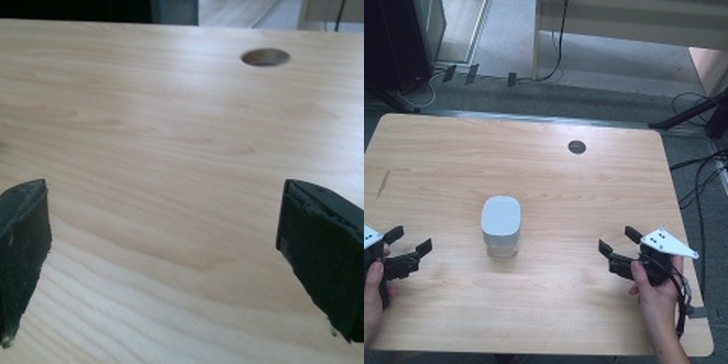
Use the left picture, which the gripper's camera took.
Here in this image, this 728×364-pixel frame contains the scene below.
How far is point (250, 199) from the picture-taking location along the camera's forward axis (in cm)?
21.0

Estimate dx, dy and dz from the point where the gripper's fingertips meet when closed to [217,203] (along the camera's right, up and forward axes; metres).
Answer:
(0.028, -0.007, 0.096)

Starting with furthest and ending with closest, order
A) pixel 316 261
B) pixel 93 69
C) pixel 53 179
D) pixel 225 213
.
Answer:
pixel 93 69 > pixel 53 179 > pixel 225 213 > pixel 316 261

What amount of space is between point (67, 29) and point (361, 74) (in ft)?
1.367

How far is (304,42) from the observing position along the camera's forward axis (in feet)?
1.253

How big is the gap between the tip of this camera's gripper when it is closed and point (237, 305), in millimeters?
77

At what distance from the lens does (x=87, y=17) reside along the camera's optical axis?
1345mm

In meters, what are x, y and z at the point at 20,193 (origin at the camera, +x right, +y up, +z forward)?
(-0.043, -0.003, 0.083)

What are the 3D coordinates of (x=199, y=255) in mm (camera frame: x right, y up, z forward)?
(9, -40, 180)

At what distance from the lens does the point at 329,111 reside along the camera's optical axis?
0.912 ft

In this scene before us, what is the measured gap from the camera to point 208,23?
2.370 meters

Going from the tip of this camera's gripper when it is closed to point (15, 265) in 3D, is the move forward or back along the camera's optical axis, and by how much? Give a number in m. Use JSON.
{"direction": "back", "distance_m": 0.042}

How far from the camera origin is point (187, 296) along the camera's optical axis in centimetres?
16.3

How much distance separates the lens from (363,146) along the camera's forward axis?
0.243 meters

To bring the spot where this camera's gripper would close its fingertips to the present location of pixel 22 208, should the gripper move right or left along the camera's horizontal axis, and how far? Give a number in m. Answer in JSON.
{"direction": "left", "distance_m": 0.032}

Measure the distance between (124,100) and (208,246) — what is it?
0.610ft

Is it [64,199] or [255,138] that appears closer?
[64,199]

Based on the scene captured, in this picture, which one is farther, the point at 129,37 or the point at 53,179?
the point at 129,37

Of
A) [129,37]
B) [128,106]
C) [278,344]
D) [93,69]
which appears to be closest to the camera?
[278,344]

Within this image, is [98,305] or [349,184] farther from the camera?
[349,184]

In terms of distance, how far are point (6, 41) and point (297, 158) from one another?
482 millimetres

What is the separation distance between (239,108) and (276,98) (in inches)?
1.41

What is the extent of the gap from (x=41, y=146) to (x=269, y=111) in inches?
7.56

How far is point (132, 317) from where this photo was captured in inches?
6.11

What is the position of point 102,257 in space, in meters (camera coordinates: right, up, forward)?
(-0.045, -0.042, 0.181)

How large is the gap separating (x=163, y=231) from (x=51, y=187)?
9.3 cm

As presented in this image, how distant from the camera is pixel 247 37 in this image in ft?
1.343
